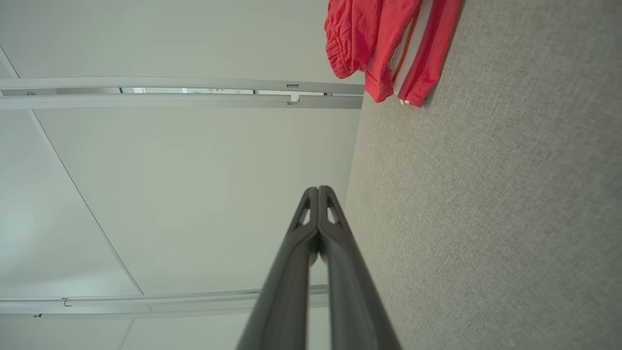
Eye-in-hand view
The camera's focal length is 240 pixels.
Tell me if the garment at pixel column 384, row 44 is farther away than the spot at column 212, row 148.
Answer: No
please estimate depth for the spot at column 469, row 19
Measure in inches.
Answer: The depth is 6.8 inches.
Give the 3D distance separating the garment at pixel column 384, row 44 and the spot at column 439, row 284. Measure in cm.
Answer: Straight line: 21.8 centimeters.
